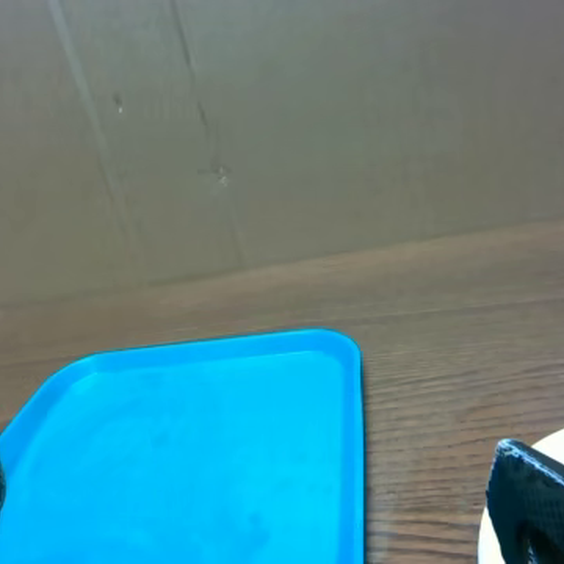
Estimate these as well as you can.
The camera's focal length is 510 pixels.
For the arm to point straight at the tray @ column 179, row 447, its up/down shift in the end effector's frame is 19.9 cm down.
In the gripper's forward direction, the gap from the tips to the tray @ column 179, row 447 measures 22.0 cm.
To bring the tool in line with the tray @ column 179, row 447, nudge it left.
